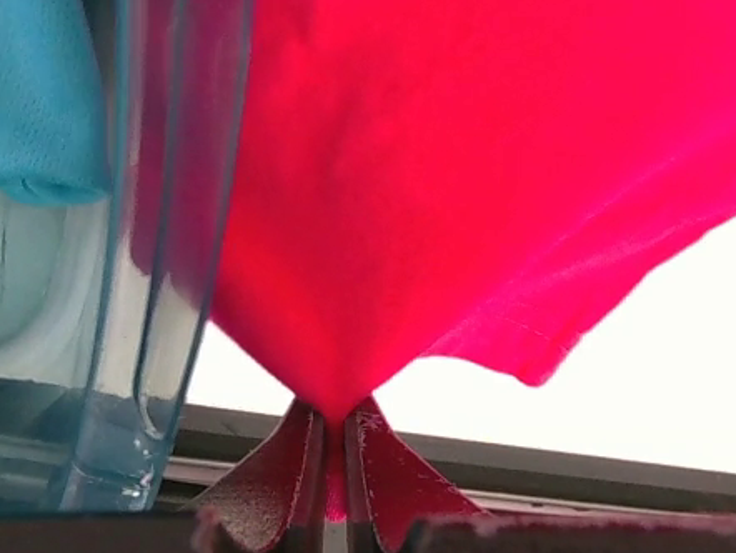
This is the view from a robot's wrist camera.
Of the point at (x=385, y=79) and the point at (x=703, y=224), which has the smaller depth?
(1) the point at (x=385, y=79) (2) the point at (x=703, y=224)
(1)
Kindly provide the distance between the point at (x=561, y=165) and the point at (x=50, y=423).
(1) 0.17 meters (2) 0.34 meters
(1)
depth from camera for the red cloth at (x=473, y=160)
(1) 0.10 meters (2) 0.18 meters
(2)
